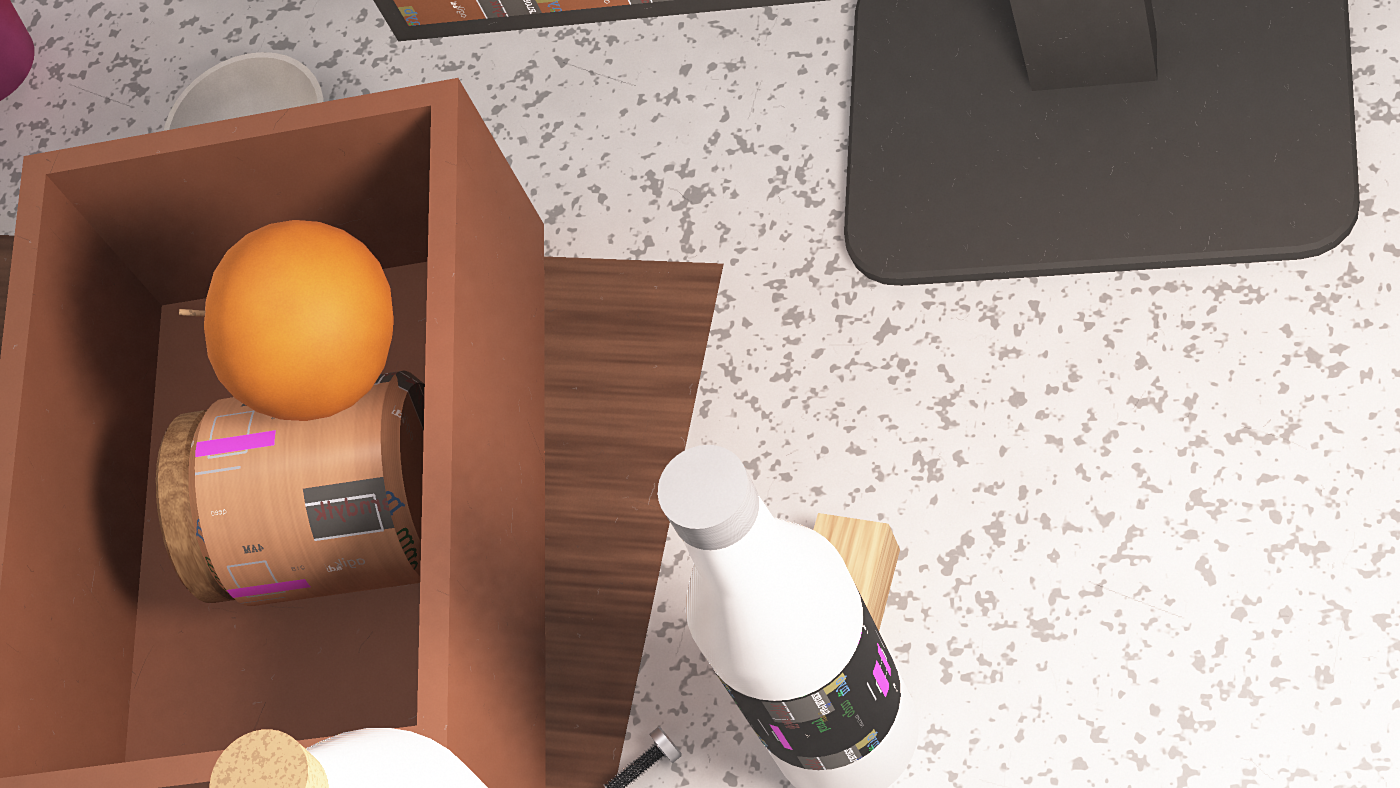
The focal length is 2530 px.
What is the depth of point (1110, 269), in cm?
107.8
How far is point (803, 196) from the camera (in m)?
1.139
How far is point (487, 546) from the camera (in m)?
1.007
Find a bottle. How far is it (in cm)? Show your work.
Location: (787, 631)
Edge pixels: (712, 666), (850, 576)
Size in pixels = √((850 − 712)² + (666 − 576)²) = 165 px
Actual size ≈ 5.8 cm
Depth = focal length × actual size / size in pixels = 2530 × 5.8 / 165 = 88.9 cm
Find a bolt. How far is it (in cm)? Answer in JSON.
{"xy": [647, 759], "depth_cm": 102.0}
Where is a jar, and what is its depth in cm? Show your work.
Location: (295, 498)
Edge pixels: (287, 420), (311, 597)
Size in pixels = √((311 − 287)² + (597 − 420)²) = 179 px
Actual size ≈ 7.6 cm
Depth = focal length × actual size / size in pixels = 2530 × 7.6 / 179 = 107.4 cm
